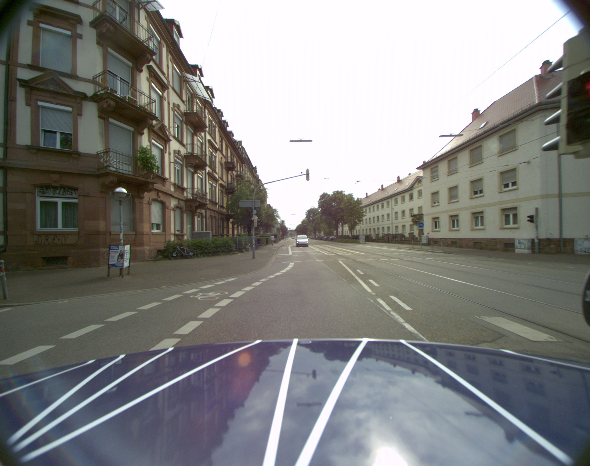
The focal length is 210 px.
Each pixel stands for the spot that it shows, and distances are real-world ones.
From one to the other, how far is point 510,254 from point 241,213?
2663 cm

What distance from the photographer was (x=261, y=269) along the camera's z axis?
36.8ft

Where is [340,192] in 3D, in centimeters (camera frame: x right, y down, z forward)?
(1149, -1100, 5324)

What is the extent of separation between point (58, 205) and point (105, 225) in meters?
1.92

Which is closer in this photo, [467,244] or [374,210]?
[467,244]

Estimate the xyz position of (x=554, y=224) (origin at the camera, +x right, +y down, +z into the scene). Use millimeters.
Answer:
(17685, -767, 14171)

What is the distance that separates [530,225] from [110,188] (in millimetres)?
26533

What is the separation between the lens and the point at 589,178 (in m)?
13.7

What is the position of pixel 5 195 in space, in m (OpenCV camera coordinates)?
(-12.19, -1.68, 8.69)

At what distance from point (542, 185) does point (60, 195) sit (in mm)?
28451

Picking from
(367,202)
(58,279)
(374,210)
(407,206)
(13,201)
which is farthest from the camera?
(367,202)

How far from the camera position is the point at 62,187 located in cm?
952

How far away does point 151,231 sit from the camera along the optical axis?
1282 cm

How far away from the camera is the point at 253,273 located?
10218mm

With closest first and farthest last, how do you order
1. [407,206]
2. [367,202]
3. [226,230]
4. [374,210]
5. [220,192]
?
[220,192], [226,230], [407,206], [374,210], [367,202]

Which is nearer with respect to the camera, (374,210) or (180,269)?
(180,269)

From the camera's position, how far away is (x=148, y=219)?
12.4m

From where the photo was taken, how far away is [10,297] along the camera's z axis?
5873 mm

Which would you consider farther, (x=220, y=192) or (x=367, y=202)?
(x=367, y=202)

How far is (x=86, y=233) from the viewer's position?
986cm

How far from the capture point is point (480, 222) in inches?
751

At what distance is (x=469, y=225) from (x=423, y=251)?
4865 mm

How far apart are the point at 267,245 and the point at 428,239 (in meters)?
22.0
